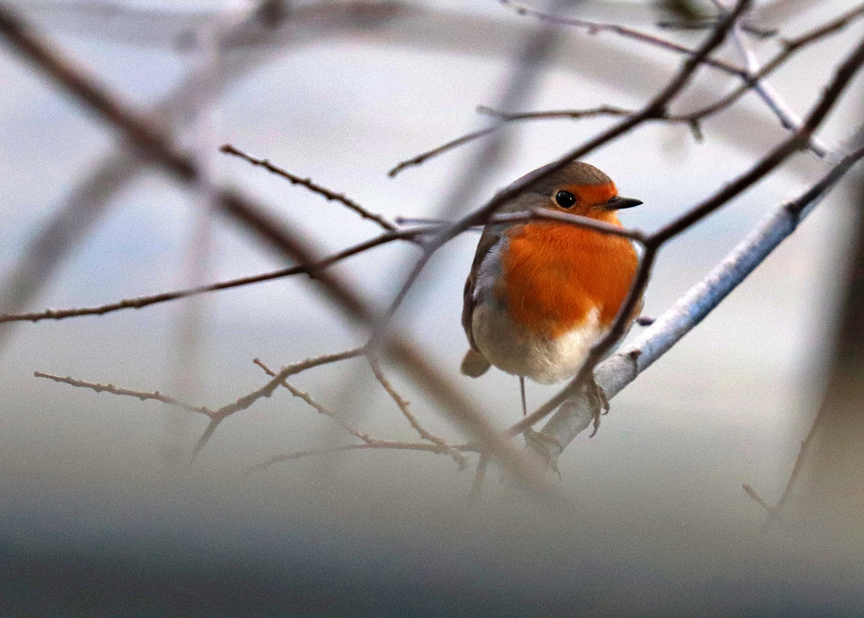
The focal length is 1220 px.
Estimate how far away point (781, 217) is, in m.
0.501
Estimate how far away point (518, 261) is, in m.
0.554
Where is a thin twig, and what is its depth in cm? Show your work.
Location: (360, 447)
Edges: (246, 472), (471, 445)
Apparent size = √((471 − 246)² + (472 − 445)²) = 227 px
Physical size ≈ 7.1 cm
Depth = focal length × physical size / apparent size = 1220 × 7.1 / 227 = 38.2 cm
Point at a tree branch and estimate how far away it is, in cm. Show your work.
Location: (311, 187)
Edges: (223, 145), (396, 226)
Apparent size = √((396 − 223)² + (226 − 145)²) = 191 px
Physical size ≈ 6.1 cm
Depth = focal length × physical size / apparent size = 1220 × 6.1 / 191 = 39.0 cm
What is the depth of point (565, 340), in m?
0.540
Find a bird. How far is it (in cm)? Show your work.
Location: (549, 280)
Edges: (523, 415), (593, 166)
Apparent size = √((593 − 523)² + (415 − 166)²) = 259 px
Physical size ≈ 11.7 cm
Depth = focal length × physical size / apparent size = 1220 × 11.7 / 259 = 55.1 cm
